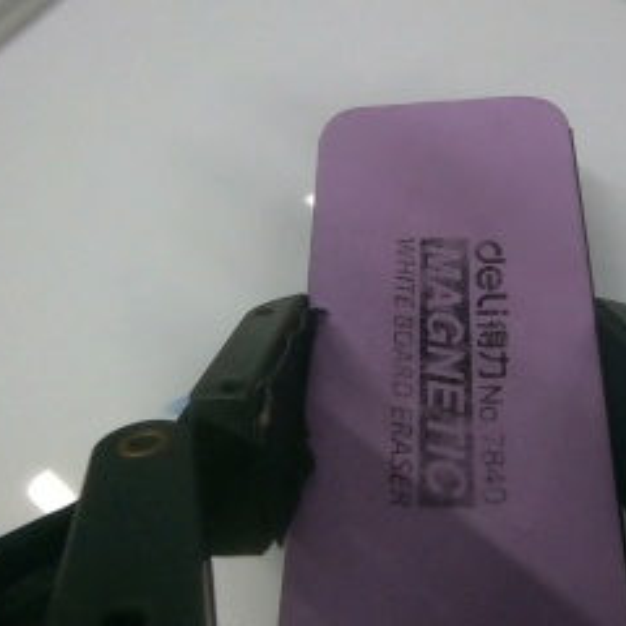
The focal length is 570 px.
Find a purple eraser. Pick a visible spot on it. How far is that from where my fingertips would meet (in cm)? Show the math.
Where the fingertips would meet: at (435, 345), depth ≈ 11.2 cm
Purple eraser: at (455, 530), depth ≈ 7.6 cm
Ahead = object depth − fingertip depth = 7.6 − 11.2 = -3.6 cm
Right of the fingertips ≈ 0.0 cm
Down from the fingertips ≈ 2.3 cm
Distance = √(ahead² + right² + down²) = √((-3.6)² + 0.0² + 2.3²) = 4.3 cm
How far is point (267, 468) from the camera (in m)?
0.069
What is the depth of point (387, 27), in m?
0.165
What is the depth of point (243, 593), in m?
0.104
